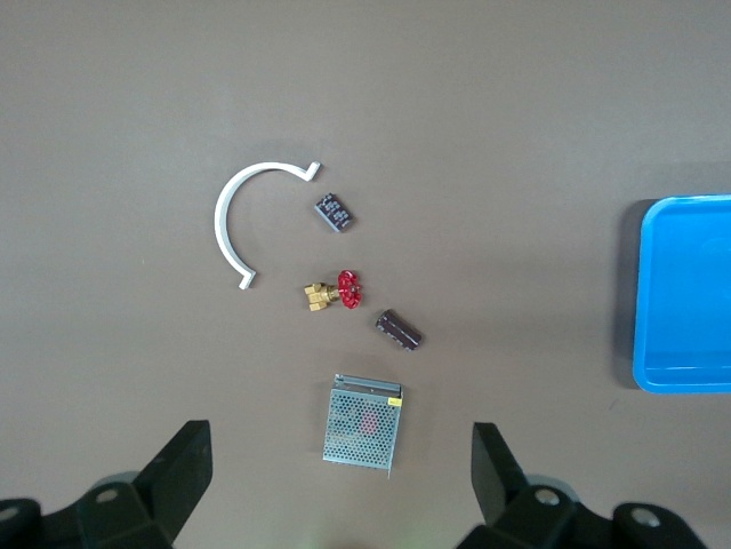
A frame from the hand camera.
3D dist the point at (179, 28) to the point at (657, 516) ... 27.2 in
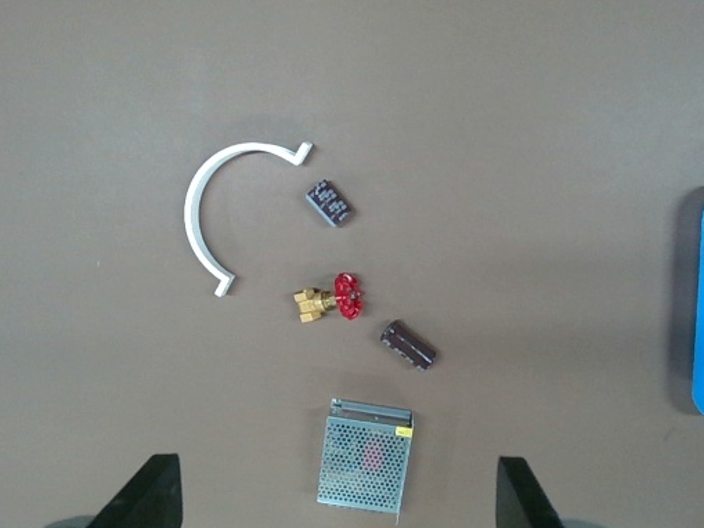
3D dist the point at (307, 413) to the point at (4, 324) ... 15.2 in
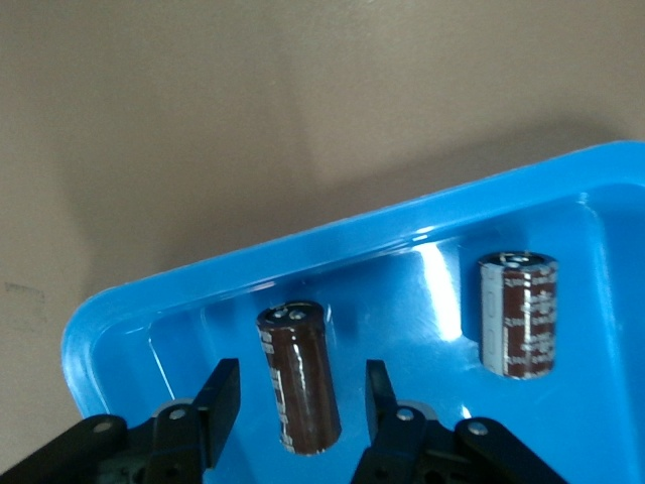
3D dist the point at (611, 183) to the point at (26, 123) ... 9.5 in
